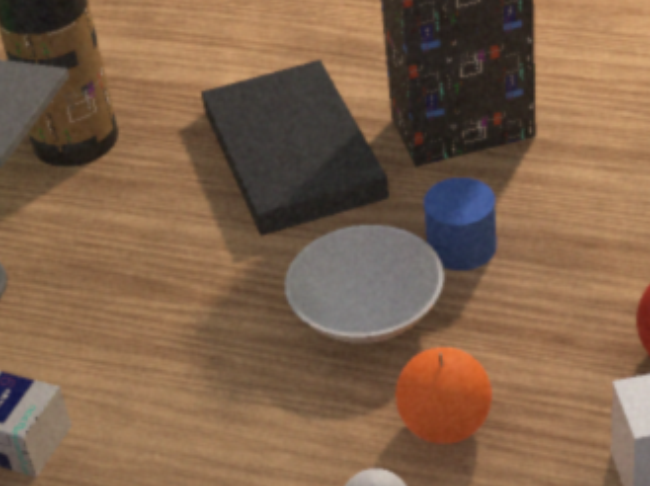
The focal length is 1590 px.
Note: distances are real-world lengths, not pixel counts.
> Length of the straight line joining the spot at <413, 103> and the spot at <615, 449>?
That's roughly 0.317 m.
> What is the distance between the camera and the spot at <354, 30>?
Its depth is about 1.342 m.
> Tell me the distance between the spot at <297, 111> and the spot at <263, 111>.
Close to 0.026 m.
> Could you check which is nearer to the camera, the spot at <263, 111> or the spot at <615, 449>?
The spot at <615, 449>, by the look of it.
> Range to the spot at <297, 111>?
Depth: 1.232 m.
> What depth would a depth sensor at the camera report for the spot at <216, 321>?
1.105 m from the camera.
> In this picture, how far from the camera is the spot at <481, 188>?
Somewhere near 1.112 m.
